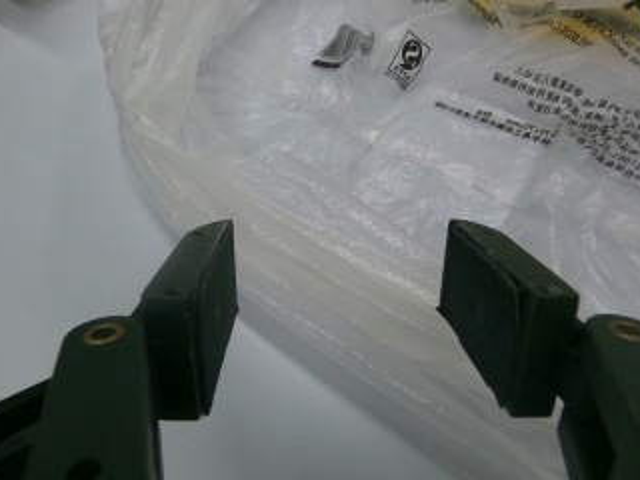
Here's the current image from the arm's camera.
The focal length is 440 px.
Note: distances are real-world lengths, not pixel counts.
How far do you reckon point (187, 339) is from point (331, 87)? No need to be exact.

16 centimetres.

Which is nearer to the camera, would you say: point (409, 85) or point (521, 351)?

Point (521, 351).

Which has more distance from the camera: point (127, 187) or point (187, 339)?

Point (127, 187).

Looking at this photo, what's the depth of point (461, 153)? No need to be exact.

18 centimetres.

